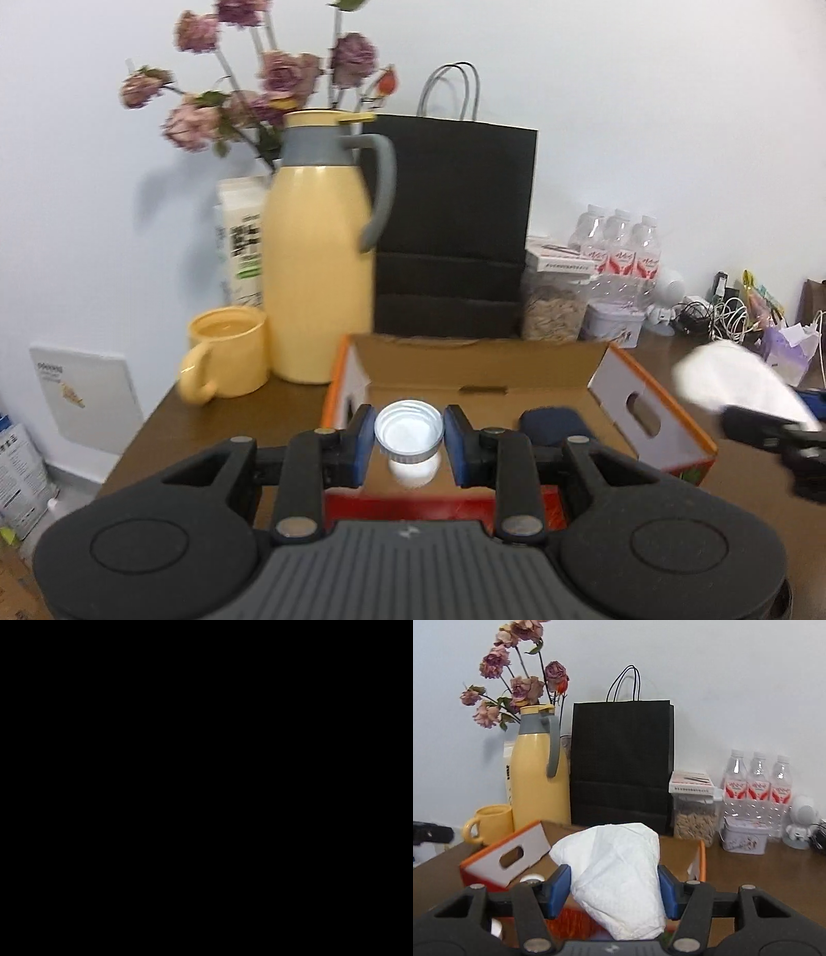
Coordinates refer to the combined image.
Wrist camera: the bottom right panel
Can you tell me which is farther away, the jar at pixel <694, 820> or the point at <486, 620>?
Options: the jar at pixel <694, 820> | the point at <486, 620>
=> the point at <486, 620>
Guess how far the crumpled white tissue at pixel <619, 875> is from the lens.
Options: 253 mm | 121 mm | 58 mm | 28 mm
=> 121 mm
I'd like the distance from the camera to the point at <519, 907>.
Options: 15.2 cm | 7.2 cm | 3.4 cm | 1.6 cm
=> 7.2 cm
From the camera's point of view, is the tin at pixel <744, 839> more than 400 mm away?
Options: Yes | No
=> Yes
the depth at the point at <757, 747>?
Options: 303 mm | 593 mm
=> 593 mm
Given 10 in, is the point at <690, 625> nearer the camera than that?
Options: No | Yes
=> No
